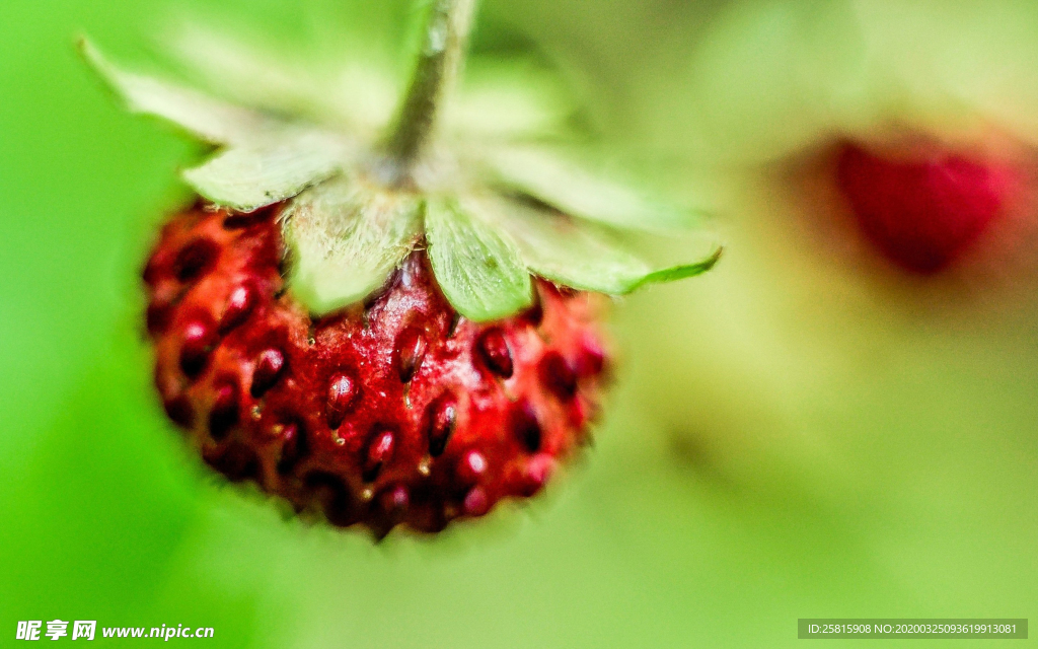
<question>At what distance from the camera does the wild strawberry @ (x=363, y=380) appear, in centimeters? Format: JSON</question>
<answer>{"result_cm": 3.6}</answer>
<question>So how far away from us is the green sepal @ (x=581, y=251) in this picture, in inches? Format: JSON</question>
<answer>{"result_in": 1.4}</answer>
